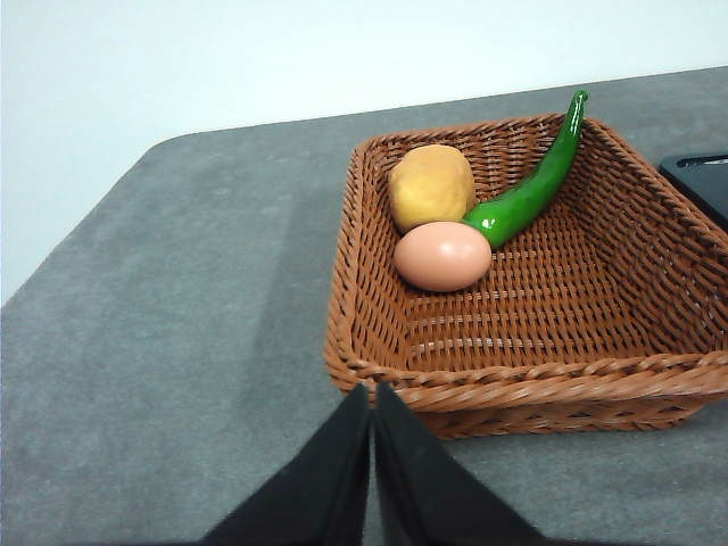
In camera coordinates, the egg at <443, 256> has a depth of 30.5 centimetres.
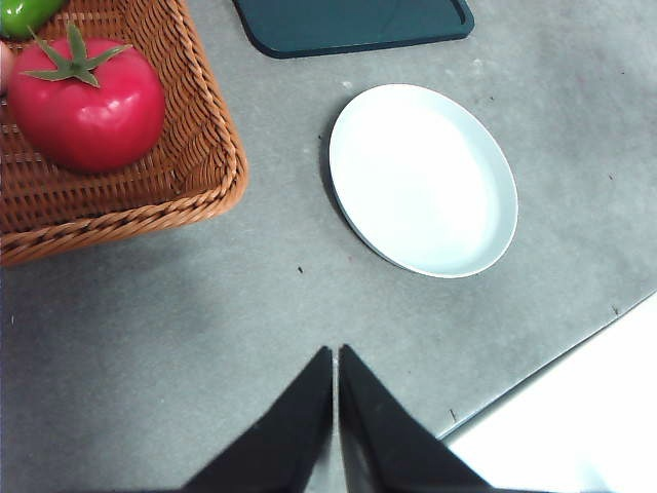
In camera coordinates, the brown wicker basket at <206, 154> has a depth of 30.6 centimetres.
